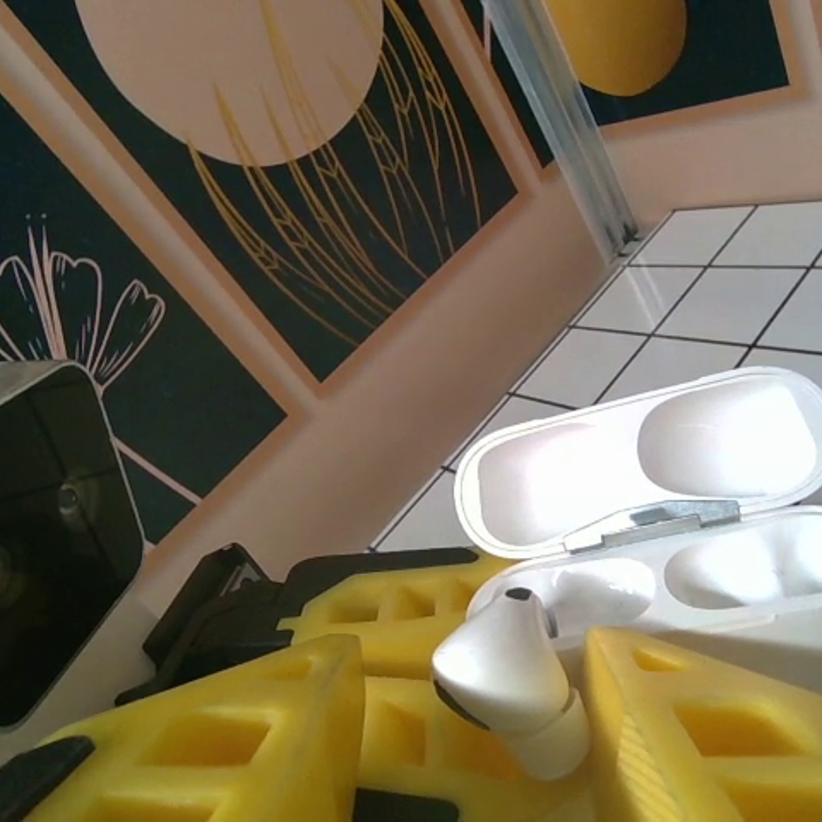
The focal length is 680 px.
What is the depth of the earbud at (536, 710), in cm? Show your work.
True span ~ 2.3 cm
Opposite edges: (467, 620), (579, 765)
Span in the image = sqrt((579 - 467)**2 + (765 - 620)**2) = 183 px
Distance from the camera = focal length * true span / span in the image = 680 * 2.3 / 183 = 8.5 cm
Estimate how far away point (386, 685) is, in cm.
10.5
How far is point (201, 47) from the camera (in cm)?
52.8
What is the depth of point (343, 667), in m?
0.08
